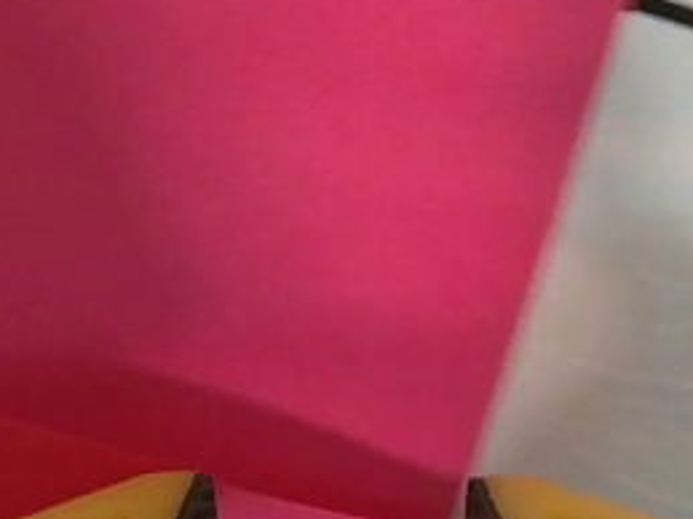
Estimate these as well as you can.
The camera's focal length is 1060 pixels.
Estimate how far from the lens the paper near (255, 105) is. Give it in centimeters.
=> About 12 cm
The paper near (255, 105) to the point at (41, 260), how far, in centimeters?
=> About 3 cm
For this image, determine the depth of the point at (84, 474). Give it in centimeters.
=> About 11 cm
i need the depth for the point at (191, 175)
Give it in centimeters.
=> About 11 cm
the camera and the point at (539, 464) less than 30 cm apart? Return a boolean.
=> True
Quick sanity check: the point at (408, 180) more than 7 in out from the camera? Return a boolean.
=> False
